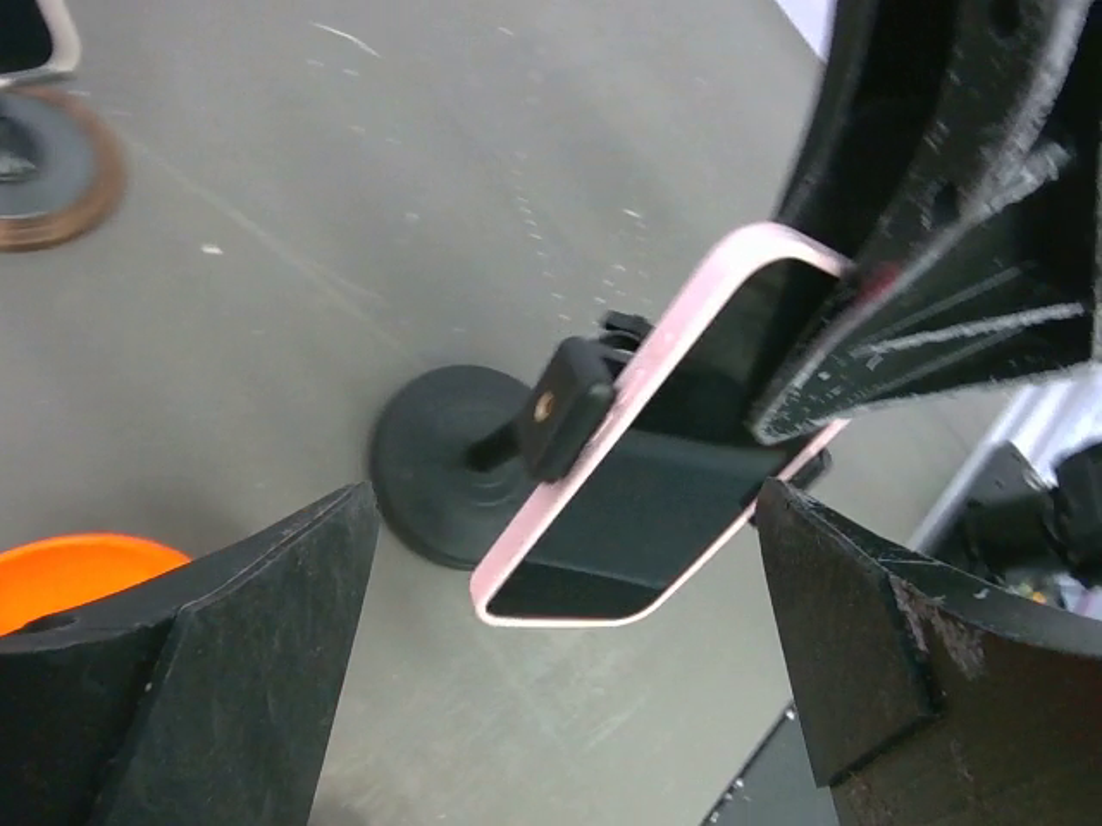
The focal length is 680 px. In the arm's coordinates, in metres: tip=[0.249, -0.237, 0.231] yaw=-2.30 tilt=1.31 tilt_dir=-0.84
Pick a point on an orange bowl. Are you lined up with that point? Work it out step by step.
Orange bowl: at (55, 575)
Spot straight below the gripper: (480, 557)
Error right in the picture ≈ -0.134 m
Error up in the picture ≈ 0.000 m
Picture right, in the arm's axes = (cos(yaw), sin(yaw)) = (cos(-2.30), sin(-2.30)) = (-0.666, -0.746)
Picture up, in the arm's axes = (-sin(yaw), cos(yaw)) = (0.746, -0.666)
Move = error right × picture right + error up × picture up = -0.134 × (-0.666, -0.746) + 0.000 × (0.746, -0.666) = (0.089, 0.100) m
Goal = tip + move = (0.249, -0.237) + (0.089, 0.100) = (0.338, -0.137) m
Distance to move = √(0.089² + 0.100²) = 0.134 m
Lined up (within 0.02 m)? 0.134 ≥ 0.02, so no
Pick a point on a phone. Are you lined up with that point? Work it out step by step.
Phone: at (548, 575)
Spot straight below the gripper: (480, 557)
Error right in the picture ≈ 0.020 m
Error up in the picture ≈ -0.005 m
Picture right, in the arm's axes = (cos(yaw), sin(yaw)) = (cos(-2.30), sin(-2.30)) = (-0.666, -0.746)
Picture up, in the arm's axes = (-sin(yaw), cos(yaw)) = (0.746, -0.666)
Move = error right × picture right + error up × picture up = 0.020 × (-0.666, -0.746) + (-0.005) × (0.746, -0.666) = (-0.017, -0.012) m
Goal = tip + move = (0.249, -0.237) + (-0.017, -0.012) = (0.232, -0.249) m
Distance to move = √((-0.017)² + (-0.012)²) = 0.021 m
Lined up (within 0.02 m)? 0.021 ≥ 0.02, so no
